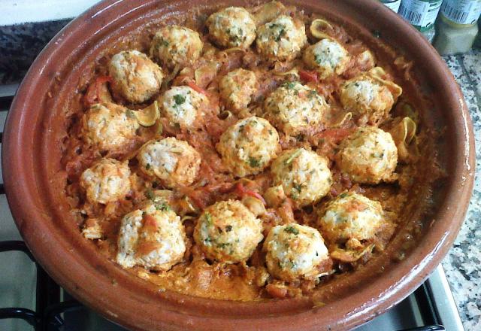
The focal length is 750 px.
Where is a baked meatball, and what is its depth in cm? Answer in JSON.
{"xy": [228, 232], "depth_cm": 50.7}
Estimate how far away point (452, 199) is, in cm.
51.0
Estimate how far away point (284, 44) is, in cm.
60.8
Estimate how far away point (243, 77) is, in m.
0.589
